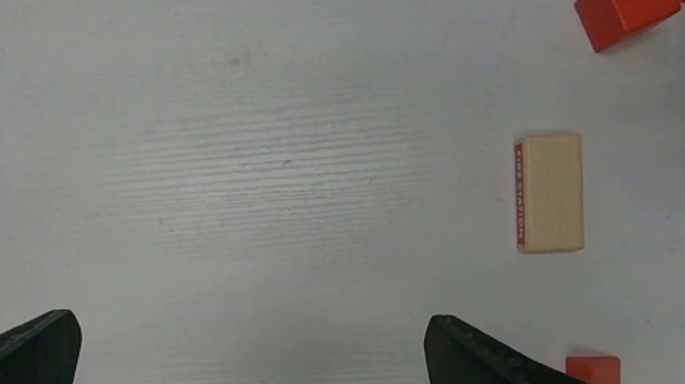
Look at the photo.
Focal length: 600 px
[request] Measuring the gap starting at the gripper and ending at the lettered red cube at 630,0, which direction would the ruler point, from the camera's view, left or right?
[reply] right
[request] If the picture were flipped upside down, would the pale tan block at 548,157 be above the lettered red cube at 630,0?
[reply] yes
